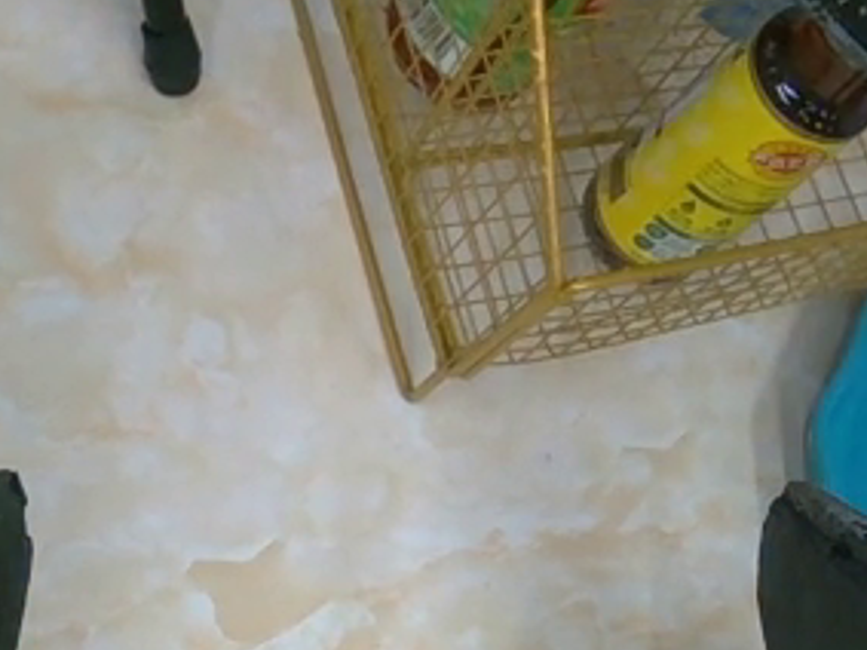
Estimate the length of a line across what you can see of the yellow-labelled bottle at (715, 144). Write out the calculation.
True size: about 3.8 cm
Opposite edges: (683, 106), (771, 208)
Size in the image = sqrt((771 - 683)^2 + (208 - 106)^2) = 135 px
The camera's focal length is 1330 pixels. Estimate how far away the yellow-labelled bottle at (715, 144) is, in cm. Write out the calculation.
Distance = focal length * true size / size in the image = 1330 * 3.8 / 135 = 37.4 cm
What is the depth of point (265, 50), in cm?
45.3
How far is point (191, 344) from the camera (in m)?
0.41
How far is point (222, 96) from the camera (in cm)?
44.3
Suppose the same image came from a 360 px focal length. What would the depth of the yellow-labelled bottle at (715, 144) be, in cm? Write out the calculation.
Distance = focal length * true size / size in the image = 360 * 3.8 / 135 = 10.1 cm
